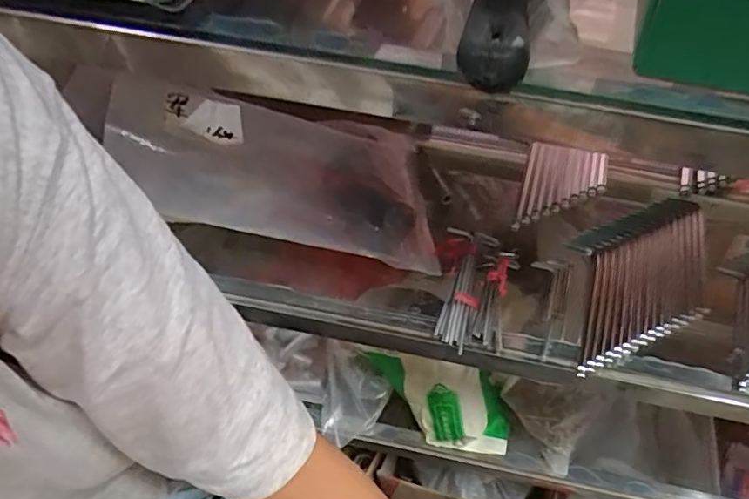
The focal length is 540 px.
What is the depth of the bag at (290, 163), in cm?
40.1
